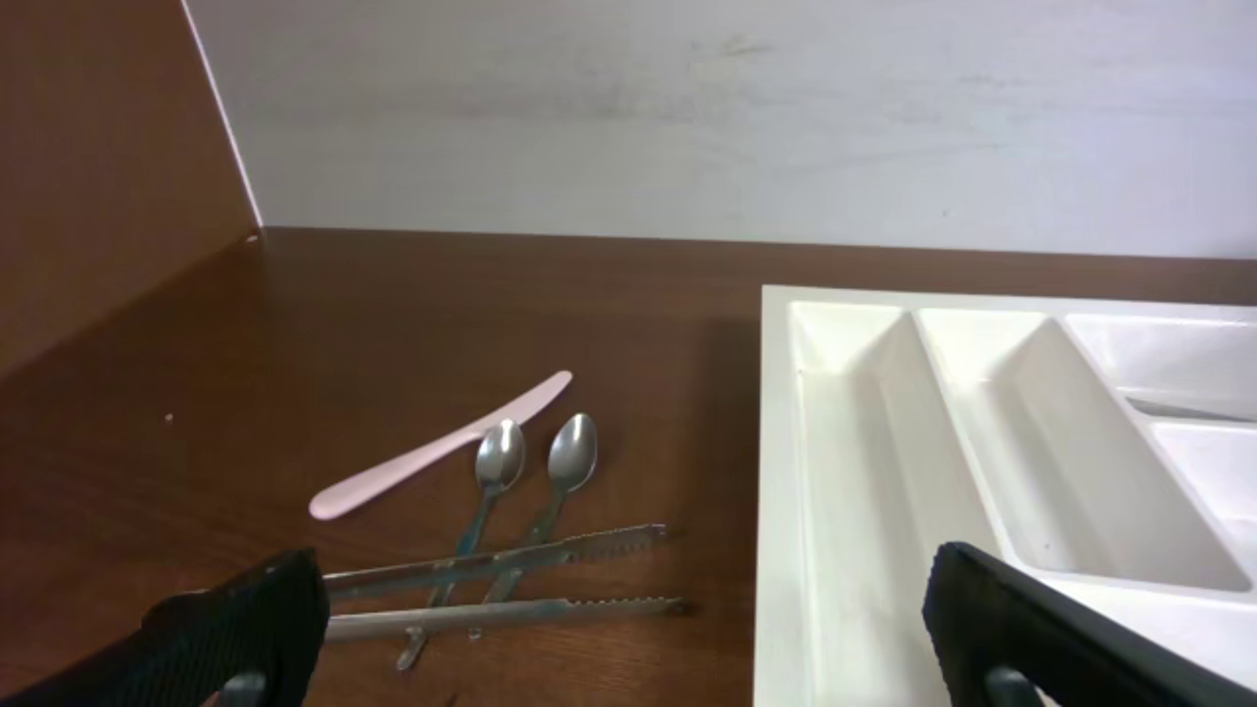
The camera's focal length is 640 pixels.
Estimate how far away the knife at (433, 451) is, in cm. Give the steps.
Physical size ≈ 16.7 cm
Edges: (311, 513), (567, 384)
Apparent size = √((567 − 311)² + (513 − 384)²) = 287 px
Distance from the camera = focal length × physical size / apparent size = 640 × 16.7 / 287 = 37.2 cm
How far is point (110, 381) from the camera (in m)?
0.458
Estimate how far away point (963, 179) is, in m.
0.543
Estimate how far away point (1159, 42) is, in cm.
46.8
